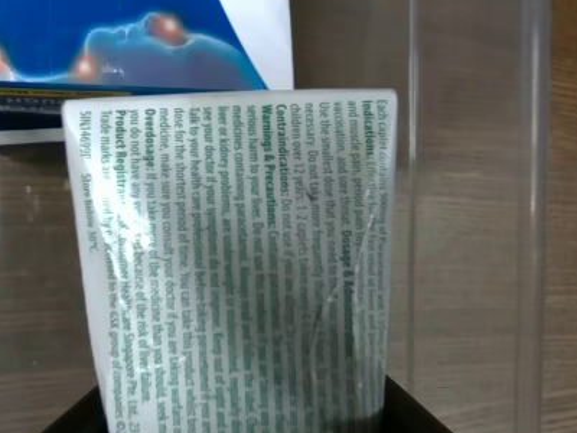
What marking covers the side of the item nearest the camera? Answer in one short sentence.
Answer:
It is covered in many lines of small green printed text.
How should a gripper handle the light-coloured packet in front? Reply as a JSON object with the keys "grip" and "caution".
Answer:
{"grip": "hold it gently by its two opposite sides", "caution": "avoid squeezing hard, as the packaging could crush or crease"}
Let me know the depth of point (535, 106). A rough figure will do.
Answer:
Roughly 236 mm
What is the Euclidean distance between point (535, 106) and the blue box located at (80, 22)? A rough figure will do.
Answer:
Roughly 221 mm
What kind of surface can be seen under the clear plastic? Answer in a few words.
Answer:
A brown wood-grain surface.
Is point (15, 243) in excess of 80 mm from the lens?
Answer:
Yes
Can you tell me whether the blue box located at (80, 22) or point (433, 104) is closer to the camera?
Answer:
The blue box located at (80, 22)
